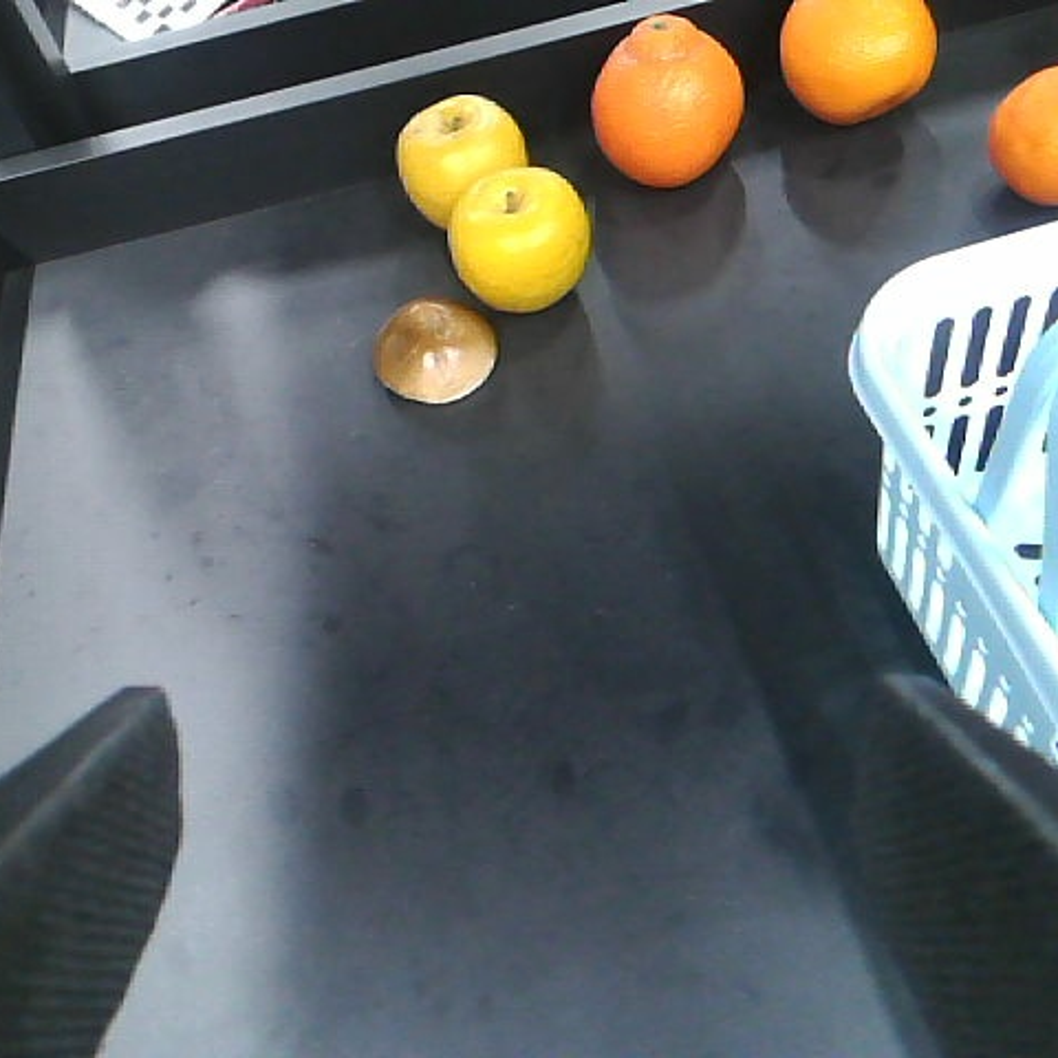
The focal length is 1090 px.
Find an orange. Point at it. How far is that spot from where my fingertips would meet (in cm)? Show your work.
Where the fingertips would meet: at (526, 756), depth ~ 12.0 cm
Orange: at (668, 89), depth ~ 63.8 cm
Ahead = object depth - fingertip depth = 63.8 - 12.0 = 51.8 cm
Right of the fingertips ~ 8.4 cm
Down from the fingertips ~ -25.9 cm
Total distance = sqrt(ahead**2 + right**2 + down**2) = sqrt(51.8**2 + 8.4**2 + (-25.9)**2) = 58.5 cm
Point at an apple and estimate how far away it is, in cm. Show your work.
Position in the image: (457, 142)
Opposite edges: (405, 190), (506, 111)
Span in the image = sqrt((506 - 405)**2 + (190 - 111)**2) = 128 px
Real span ~ 7.7 cm
Distance from the camera = focal length * real span / span in the image = 1090 * 7.7 / 128 = 65.6 cm
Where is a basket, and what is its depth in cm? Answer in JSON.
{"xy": [1056, 373], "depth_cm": 30.1}
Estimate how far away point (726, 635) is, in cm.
50.4
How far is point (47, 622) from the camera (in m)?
0.563
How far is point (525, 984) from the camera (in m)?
0.427
